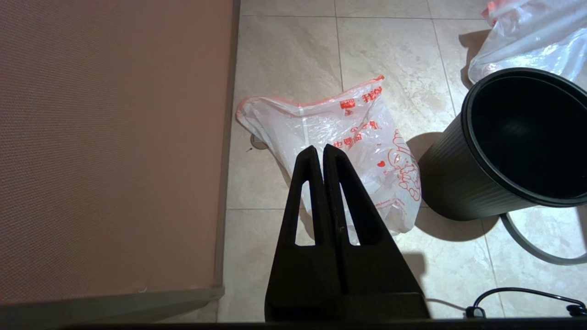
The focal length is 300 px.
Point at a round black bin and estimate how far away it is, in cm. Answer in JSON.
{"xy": [504, 162], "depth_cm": 68.5}
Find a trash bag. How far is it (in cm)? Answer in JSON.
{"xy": [347, 122], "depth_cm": 75.7}
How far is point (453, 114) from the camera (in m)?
0.839
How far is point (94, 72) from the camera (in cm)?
24.6
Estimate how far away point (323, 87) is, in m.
0.853
